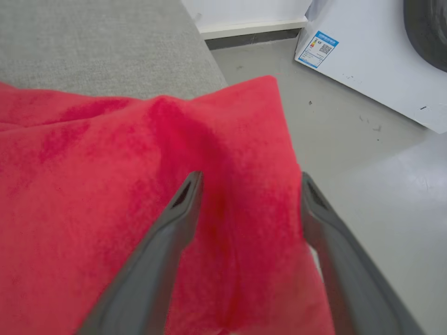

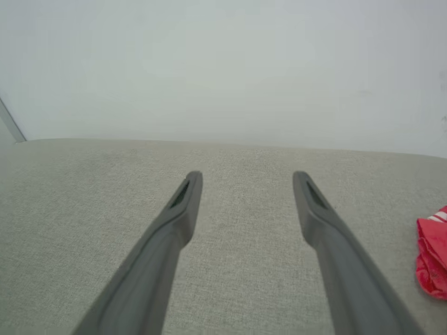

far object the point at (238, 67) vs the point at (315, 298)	point at (238, 67)
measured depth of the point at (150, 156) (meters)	0.463
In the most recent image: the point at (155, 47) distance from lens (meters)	0.595
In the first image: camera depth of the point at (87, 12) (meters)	0.178
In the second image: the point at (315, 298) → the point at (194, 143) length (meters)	0.378
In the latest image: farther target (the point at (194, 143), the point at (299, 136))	point at (299, 136)
